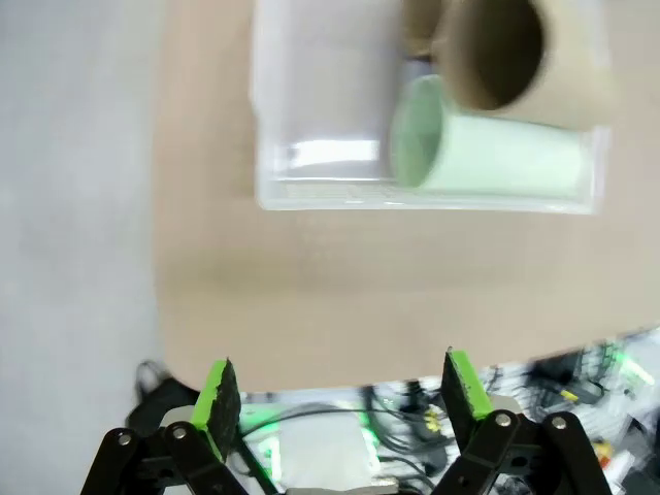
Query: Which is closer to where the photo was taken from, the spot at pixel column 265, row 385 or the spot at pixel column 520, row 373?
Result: The spot at pixel column 265, row 385.
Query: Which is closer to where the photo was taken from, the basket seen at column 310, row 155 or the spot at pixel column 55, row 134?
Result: The basket seen at column 310, row 155.
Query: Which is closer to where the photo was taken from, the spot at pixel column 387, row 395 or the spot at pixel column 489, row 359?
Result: The spot at pixel column 489, row 359.
